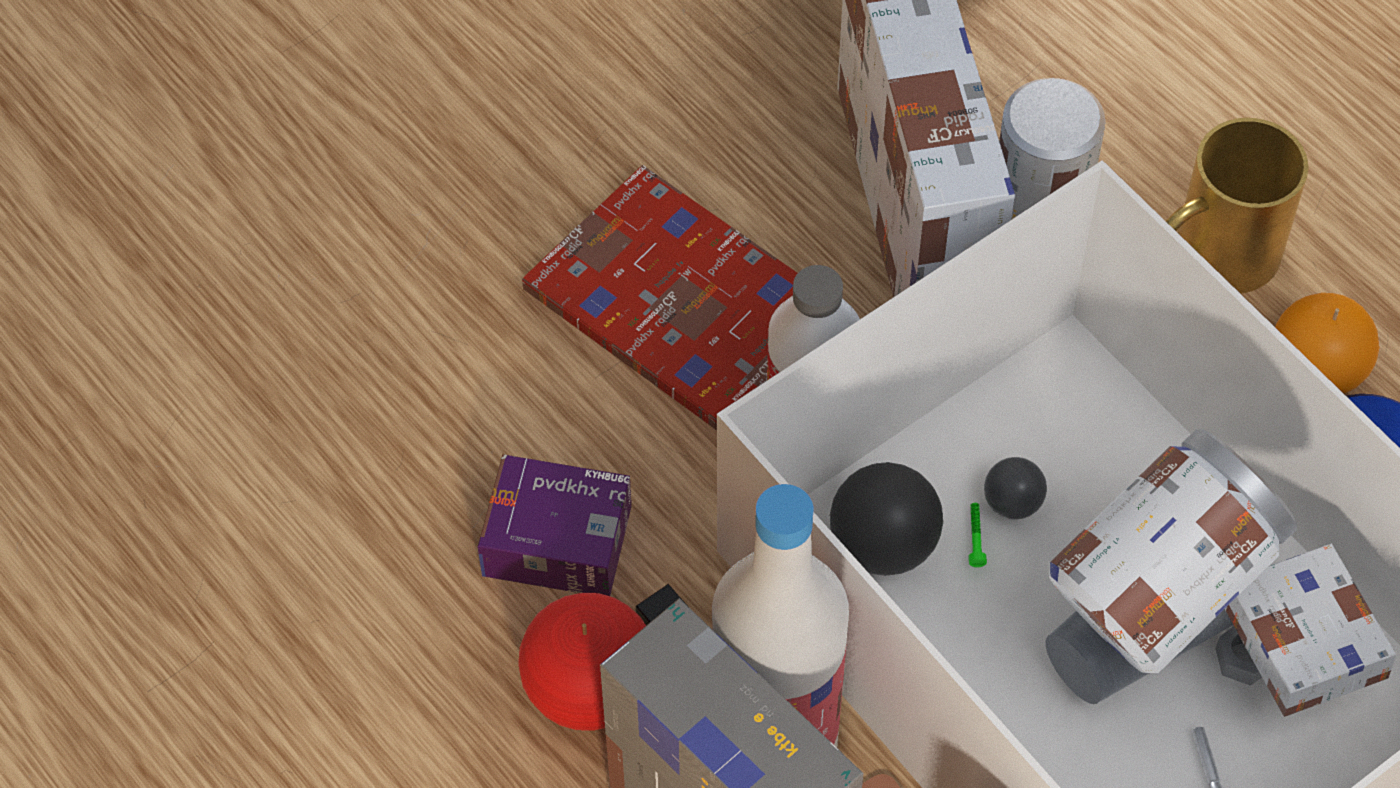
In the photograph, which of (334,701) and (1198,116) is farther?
(1198,116)

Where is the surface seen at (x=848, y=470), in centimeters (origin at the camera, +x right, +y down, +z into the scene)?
(9.6, 4.9, 182.9)

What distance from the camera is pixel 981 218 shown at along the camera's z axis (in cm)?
175.6

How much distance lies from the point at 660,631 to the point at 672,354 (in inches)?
13.56

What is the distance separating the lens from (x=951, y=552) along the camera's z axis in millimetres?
1797

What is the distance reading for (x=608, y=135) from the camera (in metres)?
1.972

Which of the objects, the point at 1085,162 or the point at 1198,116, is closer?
the point at 1085,162

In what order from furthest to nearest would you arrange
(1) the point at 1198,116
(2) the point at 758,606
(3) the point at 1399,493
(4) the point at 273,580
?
(1) the point at 1198,116 > (4) the point at 273,580 > (3) the point at 1399,493 > (2) the point at 758,606

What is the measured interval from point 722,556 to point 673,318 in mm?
176

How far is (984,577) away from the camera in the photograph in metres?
1.788

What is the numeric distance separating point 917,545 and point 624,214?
33.5cm

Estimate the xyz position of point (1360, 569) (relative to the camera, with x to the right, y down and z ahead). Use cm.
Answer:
(40.8, 10.8, 175.1)

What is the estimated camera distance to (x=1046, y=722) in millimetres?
1736

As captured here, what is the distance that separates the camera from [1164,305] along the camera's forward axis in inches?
69.93

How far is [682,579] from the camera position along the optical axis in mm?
1792

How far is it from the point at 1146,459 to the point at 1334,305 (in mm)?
156

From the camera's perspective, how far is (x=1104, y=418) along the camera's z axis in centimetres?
184.8
